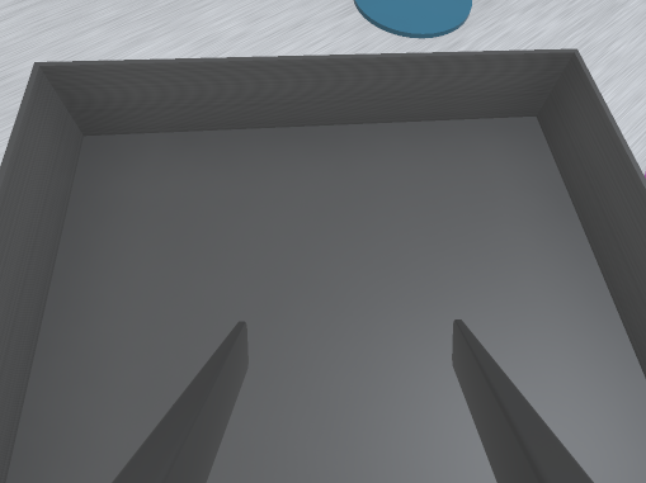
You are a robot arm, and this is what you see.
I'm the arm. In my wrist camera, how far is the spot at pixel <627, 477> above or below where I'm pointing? 8.0 cm down
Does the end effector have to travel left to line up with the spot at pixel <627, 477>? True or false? false
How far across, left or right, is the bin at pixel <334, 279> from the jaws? 0.8 cm left
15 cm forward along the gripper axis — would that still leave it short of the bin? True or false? false
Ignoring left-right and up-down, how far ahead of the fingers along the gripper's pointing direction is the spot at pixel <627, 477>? 3.6 cm
